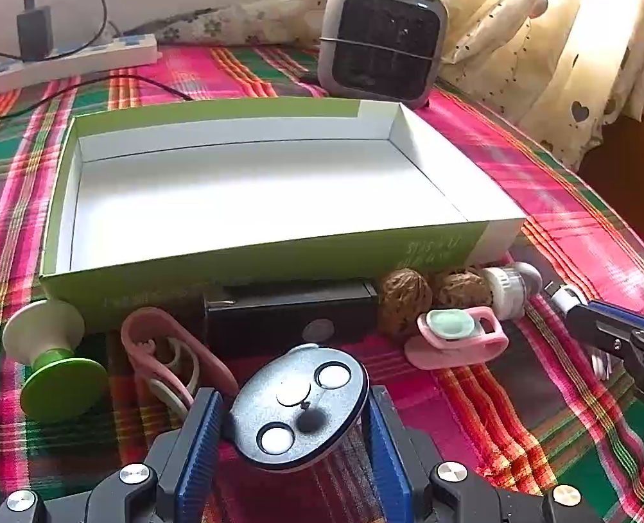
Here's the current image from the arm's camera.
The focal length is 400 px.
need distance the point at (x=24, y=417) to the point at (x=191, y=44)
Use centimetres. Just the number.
52.8
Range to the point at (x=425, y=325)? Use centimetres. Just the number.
15.2
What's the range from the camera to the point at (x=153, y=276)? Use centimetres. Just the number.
13.1
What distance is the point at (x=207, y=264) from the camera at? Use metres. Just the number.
0.138
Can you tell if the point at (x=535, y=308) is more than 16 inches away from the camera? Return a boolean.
false
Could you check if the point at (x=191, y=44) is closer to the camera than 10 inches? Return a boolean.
false
